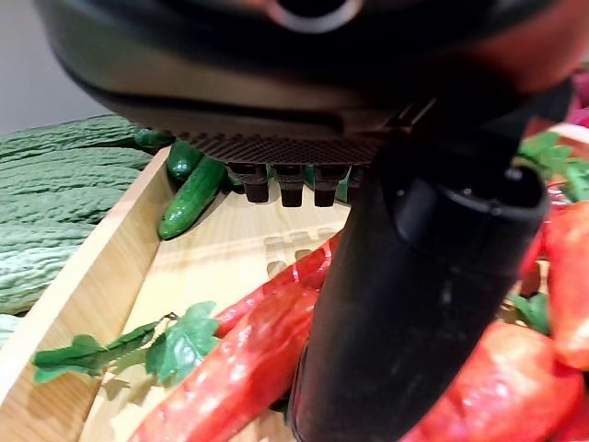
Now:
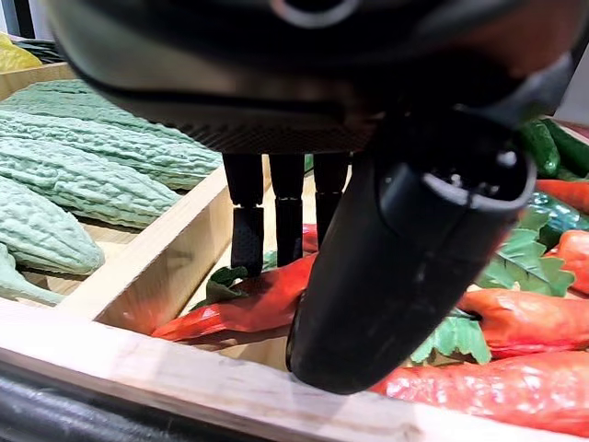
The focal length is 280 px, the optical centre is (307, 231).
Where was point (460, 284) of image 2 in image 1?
on the gripper
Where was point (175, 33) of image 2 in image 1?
on the gripper
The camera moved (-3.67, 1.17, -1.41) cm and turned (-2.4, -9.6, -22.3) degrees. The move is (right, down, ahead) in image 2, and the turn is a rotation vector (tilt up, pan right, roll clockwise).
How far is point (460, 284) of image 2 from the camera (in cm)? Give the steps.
Match in image 1: it moves with the camera, so can't triangulate
Estimated depth: about 4.9 cm
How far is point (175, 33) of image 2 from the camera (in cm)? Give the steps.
Match in image 1: it moves with the camera, so can't triangulate
Estimated depth: about 3.9 cm
